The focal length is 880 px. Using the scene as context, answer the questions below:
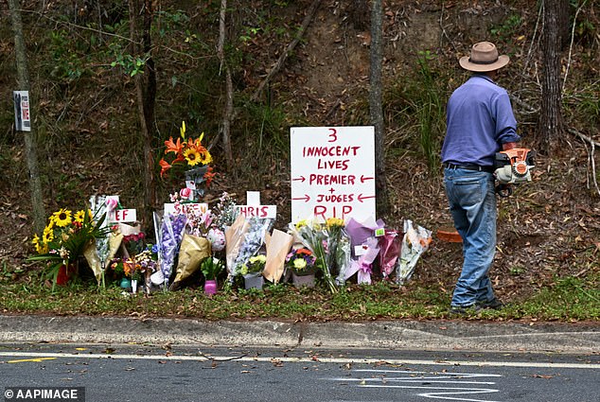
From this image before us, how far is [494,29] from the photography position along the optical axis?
11.1 m

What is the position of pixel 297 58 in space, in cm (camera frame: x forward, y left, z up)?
(1120, 3, 182)

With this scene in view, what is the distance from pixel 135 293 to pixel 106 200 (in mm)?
1012

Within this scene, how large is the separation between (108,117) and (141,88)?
221 cm

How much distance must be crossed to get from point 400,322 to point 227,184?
3916 mm

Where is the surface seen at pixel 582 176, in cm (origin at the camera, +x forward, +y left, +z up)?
(917, -295, 26)

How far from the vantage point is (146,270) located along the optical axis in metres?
8.03

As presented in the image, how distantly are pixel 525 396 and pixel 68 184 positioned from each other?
666 centimetres

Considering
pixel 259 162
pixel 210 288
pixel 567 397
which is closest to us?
pixel 567 397

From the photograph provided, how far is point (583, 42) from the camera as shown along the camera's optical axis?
35.4 feet

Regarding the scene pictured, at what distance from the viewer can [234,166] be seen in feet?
32.9

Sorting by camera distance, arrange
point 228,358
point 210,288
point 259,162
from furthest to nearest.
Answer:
point 259,162 > point 210,288 > point 228,358

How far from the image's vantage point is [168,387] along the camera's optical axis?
516cm

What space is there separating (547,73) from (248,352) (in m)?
5.13

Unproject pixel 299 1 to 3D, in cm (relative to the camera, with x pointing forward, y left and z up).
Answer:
(1174, 1, 267)

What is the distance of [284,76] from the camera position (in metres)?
11.1

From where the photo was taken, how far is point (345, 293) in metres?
7.68

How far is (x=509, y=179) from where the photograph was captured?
6.52 m

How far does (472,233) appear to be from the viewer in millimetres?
6867

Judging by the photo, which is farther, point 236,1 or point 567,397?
point 236,1

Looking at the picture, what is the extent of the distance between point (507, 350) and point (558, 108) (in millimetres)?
4147

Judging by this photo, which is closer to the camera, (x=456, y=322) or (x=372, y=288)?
(x=456, y=322)
